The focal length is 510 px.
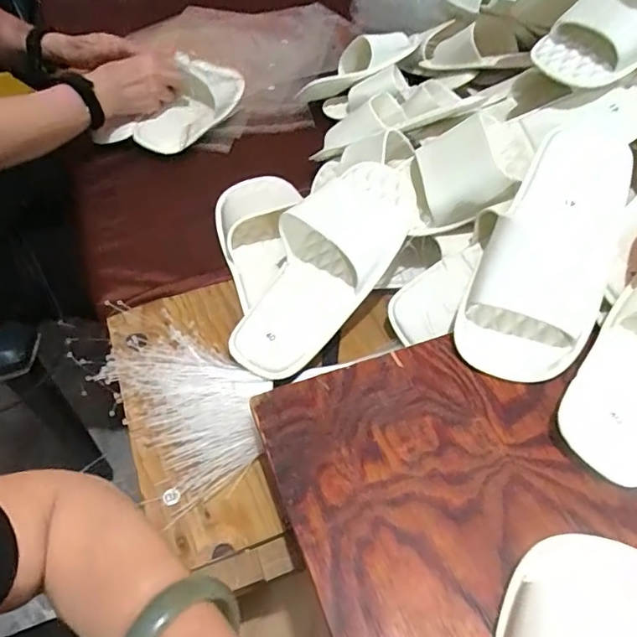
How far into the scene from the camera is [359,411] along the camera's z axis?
1.321 feet

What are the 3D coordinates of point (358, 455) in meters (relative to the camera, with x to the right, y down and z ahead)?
(0.029, 0.101, 0.377)

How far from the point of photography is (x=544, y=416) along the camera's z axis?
398mm

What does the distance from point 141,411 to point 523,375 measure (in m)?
0.32

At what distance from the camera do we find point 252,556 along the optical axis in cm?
38.4

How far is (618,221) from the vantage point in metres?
0.46

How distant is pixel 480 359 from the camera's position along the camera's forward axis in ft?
1.41

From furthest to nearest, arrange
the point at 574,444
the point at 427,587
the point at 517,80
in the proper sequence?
the point at 517,80 > the point at 574,444 > the point at 427,587

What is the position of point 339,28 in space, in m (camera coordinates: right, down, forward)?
(0.043, -0.581, 1.033)

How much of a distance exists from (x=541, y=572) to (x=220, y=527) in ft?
0.74

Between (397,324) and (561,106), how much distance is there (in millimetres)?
280

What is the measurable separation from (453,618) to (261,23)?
1.10 meters

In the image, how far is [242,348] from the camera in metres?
0.48

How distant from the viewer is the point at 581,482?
0.36 m

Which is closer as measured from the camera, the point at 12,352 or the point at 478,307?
the point at 478,307

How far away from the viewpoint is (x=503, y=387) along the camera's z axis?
418mm

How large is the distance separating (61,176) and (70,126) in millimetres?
66

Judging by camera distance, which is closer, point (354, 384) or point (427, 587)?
point (427, 587)

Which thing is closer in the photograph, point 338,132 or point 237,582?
point 237,582

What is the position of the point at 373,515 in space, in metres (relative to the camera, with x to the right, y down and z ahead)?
(0.037, 0.133, 0.347)

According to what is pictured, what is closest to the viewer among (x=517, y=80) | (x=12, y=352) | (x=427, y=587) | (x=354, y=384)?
(x=427, y=587)

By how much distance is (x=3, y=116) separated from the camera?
1.966ft

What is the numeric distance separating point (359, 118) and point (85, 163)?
379mm
